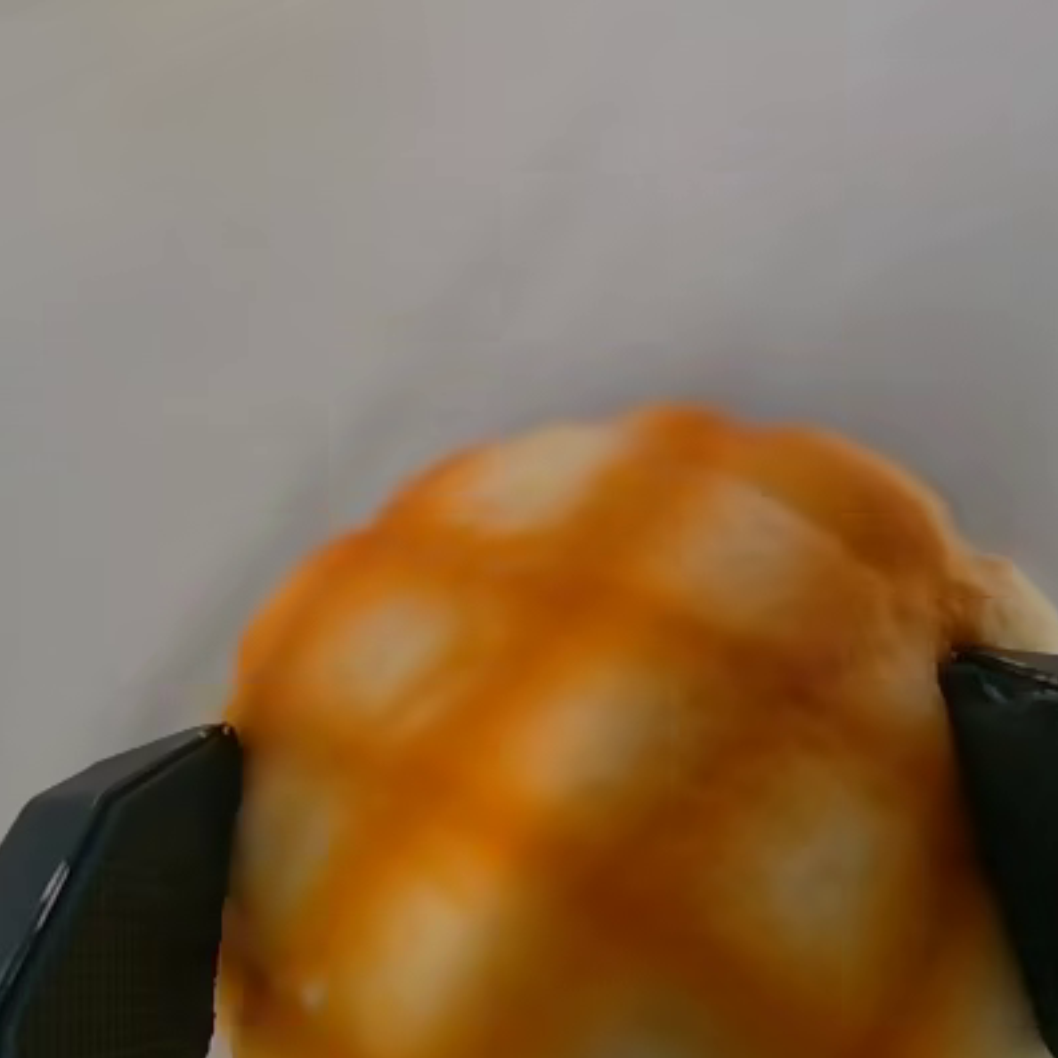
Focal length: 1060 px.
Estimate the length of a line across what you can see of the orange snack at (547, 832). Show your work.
Real size ~ 6.2 cm
Opposite edges: (237, 850), (963, 810)
Apparent size = sqrt((963 - 237)**2 + (850 - 810)**2) = 727 px
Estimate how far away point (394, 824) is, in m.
0.083
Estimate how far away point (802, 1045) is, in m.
0.074
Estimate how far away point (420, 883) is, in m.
0.080
